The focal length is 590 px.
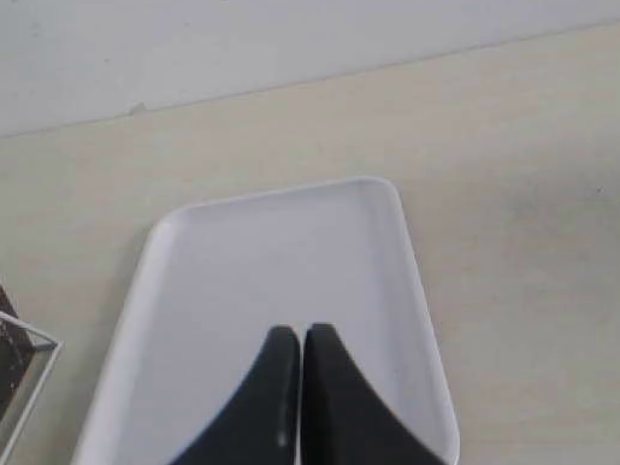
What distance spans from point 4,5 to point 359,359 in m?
0.54

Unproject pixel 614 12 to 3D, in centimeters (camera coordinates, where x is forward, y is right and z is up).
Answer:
(63.2, 32.4, 23.4)

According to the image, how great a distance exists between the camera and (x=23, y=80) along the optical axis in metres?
0.67

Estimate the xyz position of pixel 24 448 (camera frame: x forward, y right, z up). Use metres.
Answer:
(0.340, -0.160, -0.121)

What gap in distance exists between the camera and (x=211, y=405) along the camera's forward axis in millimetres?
337

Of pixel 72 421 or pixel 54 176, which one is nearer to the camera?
pixel 72 421

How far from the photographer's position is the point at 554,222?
40.8 centimetres

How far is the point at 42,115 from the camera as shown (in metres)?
0.69

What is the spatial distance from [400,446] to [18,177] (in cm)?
62.9

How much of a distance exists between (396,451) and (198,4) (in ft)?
2.02

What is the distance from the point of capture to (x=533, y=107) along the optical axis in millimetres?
533

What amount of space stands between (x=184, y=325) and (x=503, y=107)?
34.8cm

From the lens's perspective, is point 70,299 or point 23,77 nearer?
point 70,299

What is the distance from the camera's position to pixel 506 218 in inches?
16.52

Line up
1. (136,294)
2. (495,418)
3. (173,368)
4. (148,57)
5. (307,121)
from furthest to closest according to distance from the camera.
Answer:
(148,57) → (307,121) → (136,294) → (173,368) → (495,418)

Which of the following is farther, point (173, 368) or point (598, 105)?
point (598, 105)

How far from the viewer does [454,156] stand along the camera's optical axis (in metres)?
0.49

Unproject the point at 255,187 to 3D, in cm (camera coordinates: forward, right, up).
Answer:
(51.4, -4.7, 3.9)

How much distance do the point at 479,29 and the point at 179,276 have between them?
16.88 inches

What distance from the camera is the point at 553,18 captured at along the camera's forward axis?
2.081 ft

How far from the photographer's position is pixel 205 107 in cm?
67.3

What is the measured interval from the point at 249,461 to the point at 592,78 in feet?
1.90

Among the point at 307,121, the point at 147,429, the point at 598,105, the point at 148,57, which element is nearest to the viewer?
the point at 147,429
